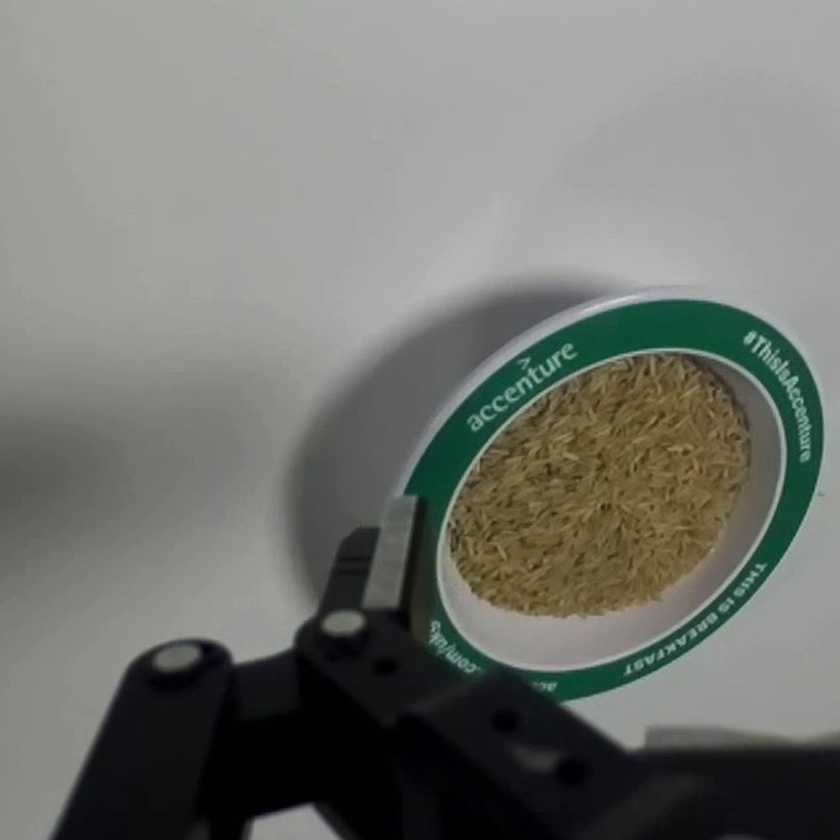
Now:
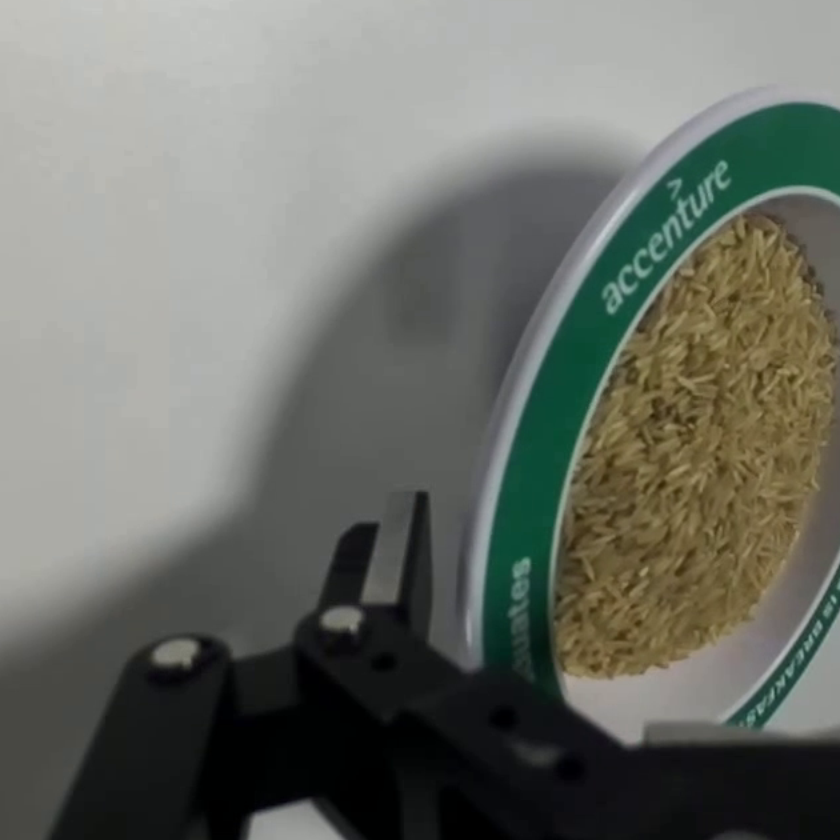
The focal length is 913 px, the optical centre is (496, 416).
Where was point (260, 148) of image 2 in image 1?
[311, 300]
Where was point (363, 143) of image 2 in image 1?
[378, 291]
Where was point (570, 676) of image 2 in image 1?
[497, 610]
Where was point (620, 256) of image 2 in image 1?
[480, 401]
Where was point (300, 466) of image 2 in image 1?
[336, 462]
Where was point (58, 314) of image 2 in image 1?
[198, 385]
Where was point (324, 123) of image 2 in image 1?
[352, 283]
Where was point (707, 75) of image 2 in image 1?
[678, 218]
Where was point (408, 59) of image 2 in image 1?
[411, 242]
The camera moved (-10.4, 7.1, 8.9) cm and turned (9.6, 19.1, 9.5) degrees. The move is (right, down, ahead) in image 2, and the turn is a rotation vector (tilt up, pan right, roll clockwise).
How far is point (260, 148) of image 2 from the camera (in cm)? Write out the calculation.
In image 1: (311, 300)
Lens distortion: small
Corrected for the turn = (311, 300) rotated by (-9.6, -19.1, -9.5) degrees = (-47, 513)
Shift in y = 513 − 148 = 365 px
Pixels from centre = 513 − 416 = 97 px
Depth = (focal length × move down − pixels from centre × move ahead) / shift = (913 × 7.1 − 97 × 8.9) / 365 = (6482.3 − 863.3) / 365 = 5619 / 365 = 15.4 cm
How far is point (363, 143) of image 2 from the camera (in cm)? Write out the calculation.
In image 1: (378, 291)
Lens distortion: small
Corrected for the turn = (378, 291) rotated by (-9.6, -19.1, -9.5) degrees = (36, 491)
Shift in y = 491 − 143 = 348 px
Pixels from centre = 491 − 416 = 75 px
Depth = (focal length × move down − pixels from centre × move ahead) / shift = (913 × 7.1 − 75 × 8.9) / 348 = (6482.3 − 667.5) / 348 = 5814.8 / 348 = 16.7 cm
